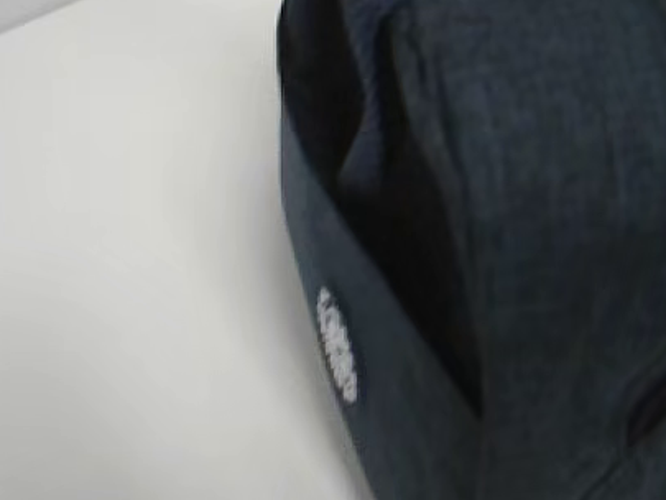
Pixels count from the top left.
does the camera sit more than 65 cm from the point at (181, 209) No
Estimate the distance from the camera to the point at (665, 33). No need to be exact. ~14 cm
What is the distance between the point at (661, 183) and the point at (124, 444), measured point to point? No need to be exact. ~24 cm
In this photo, does the point at (23, 255) lie less than 90 cm from the point the shot was taken from? Yes
Of the two, the point at (124, 444) and the point at (633, 323), which is closest to the camera? The point at (633, 323)
What's the range from the camera to the point at (74, 53)? No need to be exact. ~48 cm
How far does the point at (661, 183) lie from the point of view of this shot? No need to be exact. ~13 cm
